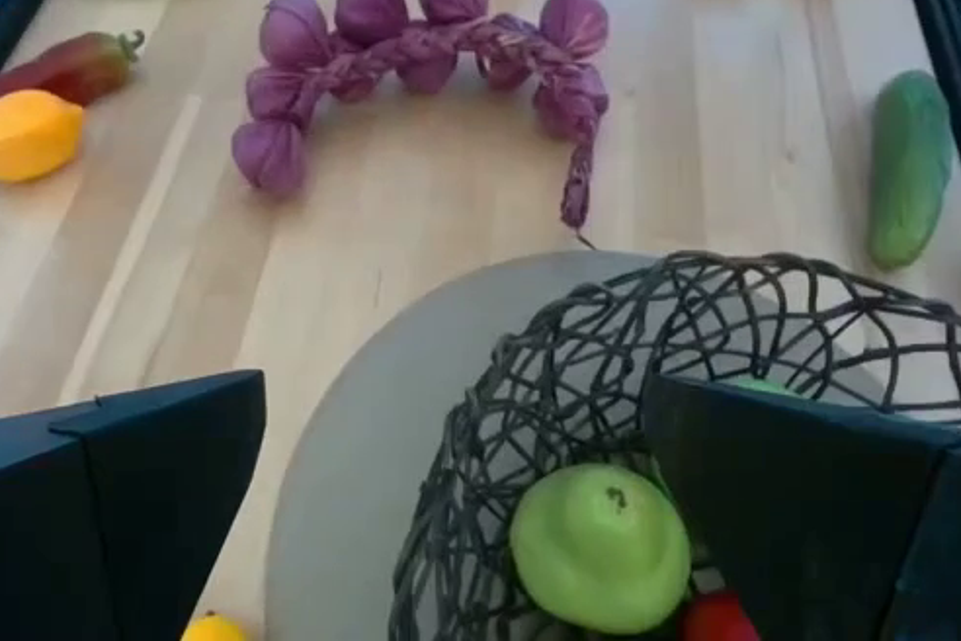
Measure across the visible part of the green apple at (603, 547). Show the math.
True size ≈ 7.4 cm
Endpoints: (514, 518), (688, 576)
Size in the image = sqrt((688 - 514)^2 + (576 - 518)^2) = 183 px
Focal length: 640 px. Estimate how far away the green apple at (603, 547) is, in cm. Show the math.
Distance = focal length * true size / size in the image = 640 * 7.4 / 183 = 25.9 cm
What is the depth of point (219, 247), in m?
0.409
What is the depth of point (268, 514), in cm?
33.4
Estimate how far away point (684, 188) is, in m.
0.433
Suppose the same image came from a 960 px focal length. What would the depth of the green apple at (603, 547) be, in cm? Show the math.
Distance = focal length * true size / size in the image = 960 * 7.4 / 183 = 38.8 cm
